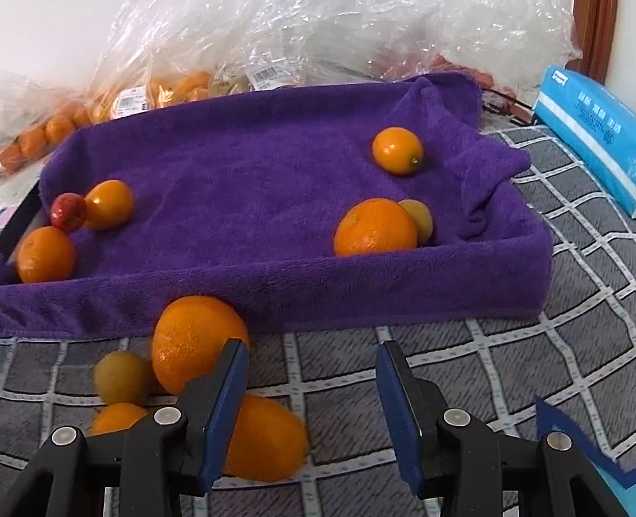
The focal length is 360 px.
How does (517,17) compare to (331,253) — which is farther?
(517,17)

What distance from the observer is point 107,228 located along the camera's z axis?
0.668 ft

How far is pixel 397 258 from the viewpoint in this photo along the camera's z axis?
5.45 inches

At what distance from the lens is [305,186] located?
228mm

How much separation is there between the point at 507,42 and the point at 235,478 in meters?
0.473

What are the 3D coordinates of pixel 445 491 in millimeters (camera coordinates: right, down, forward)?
(29, 52, 63)

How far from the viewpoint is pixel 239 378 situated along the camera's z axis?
0.100 meters

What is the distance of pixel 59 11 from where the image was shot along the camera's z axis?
0.295 m

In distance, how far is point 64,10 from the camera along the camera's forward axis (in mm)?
296

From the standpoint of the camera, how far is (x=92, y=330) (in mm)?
149

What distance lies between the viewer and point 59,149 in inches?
9.67

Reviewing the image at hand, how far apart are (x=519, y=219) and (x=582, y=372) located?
0.082 m

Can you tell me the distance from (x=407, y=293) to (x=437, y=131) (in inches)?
5.70

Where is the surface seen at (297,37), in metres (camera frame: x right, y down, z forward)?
(-0.018, -0.206, 0.287)

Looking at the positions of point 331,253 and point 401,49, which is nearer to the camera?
point 331,253

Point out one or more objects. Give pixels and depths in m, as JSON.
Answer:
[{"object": "purple-lined tray", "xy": [248, 287], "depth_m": 0.138}]

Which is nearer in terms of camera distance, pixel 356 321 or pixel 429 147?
pixel 356 321

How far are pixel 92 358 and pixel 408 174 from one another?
21.9cm
